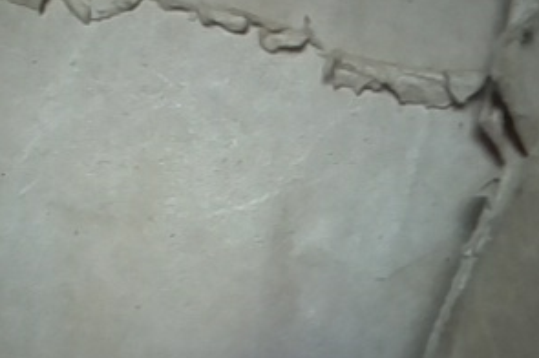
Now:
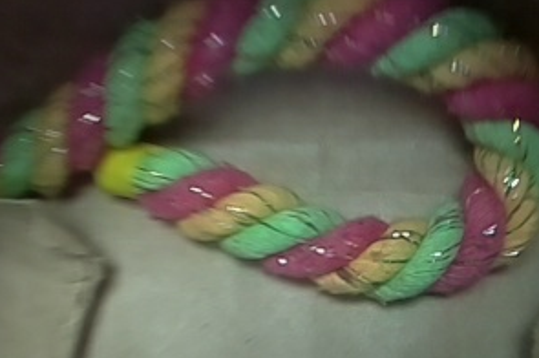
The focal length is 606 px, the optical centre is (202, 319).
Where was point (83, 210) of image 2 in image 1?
out of view
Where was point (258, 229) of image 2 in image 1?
out of view
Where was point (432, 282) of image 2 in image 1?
out of view
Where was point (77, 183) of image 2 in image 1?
out of view
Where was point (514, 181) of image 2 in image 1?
out of view
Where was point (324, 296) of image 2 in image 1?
out of view
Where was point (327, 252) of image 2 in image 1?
out of view
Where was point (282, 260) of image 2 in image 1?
out of view
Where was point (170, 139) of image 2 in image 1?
out of view
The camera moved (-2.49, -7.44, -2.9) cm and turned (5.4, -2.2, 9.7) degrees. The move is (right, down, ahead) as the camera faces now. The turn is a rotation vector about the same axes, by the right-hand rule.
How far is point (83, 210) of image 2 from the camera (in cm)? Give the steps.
Same point in image 1: out of view, so can't triangulate
Estimated depth ≈ 14.5 cm
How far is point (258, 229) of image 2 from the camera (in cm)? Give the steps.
Same point in image 1: out of view, so can't triangulate
Estimated depth ≈ 12.8 cm
